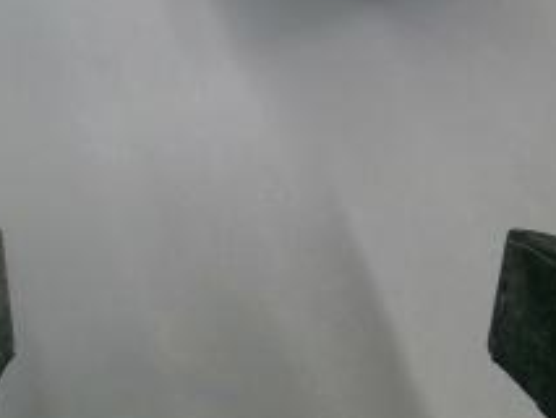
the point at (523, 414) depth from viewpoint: 14.1 centimetres.
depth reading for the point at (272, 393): 13.5 centimetres.
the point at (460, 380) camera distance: 14.1 centimetres.
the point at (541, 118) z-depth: 15.4 centimetres.
